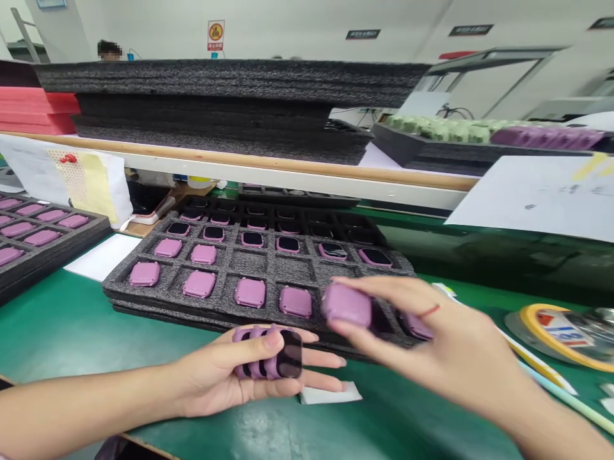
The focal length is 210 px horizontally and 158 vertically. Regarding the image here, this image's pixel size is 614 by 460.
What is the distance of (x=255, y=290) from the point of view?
0.267m

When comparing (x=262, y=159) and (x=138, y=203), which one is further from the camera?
(x=138, y=203)

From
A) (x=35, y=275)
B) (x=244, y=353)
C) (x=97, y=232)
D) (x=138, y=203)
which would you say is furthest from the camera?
(x=138, y=203)

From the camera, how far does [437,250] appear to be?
1042mm

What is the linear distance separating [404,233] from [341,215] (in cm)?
52.6

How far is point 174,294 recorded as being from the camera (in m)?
0.208

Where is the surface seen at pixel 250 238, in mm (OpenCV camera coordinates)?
(-93, 20, 370)

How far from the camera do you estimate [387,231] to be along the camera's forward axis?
1.024m

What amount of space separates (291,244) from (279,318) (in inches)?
7.06

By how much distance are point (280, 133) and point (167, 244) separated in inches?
10.38

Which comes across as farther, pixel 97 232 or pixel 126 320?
pixel 97 232

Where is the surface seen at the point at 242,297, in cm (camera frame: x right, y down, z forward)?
(-7.4, 11.3, 25.0)

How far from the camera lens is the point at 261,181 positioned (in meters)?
0.308

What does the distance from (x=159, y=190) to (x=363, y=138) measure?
40.6 cm

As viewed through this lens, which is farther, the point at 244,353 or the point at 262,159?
the point at 262,159

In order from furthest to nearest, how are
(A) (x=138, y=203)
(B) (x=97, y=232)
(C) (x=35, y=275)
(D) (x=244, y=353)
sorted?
(A) (x=138, y=203), (B) (x=97, y=232), (C) (x=35, y=275), (D) (x=244, y=353)

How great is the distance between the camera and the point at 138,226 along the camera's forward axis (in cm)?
36.5

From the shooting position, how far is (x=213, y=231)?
1.161 ft

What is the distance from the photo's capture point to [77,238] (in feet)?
0.788

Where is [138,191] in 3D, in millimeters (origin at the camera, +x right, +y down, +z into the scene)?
(-337, -115, 344)

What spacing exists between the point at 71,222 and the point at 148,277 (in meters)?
0.259

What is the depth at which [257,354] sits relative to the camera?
154mm

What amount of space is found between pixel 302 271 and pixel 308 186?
0.171 m
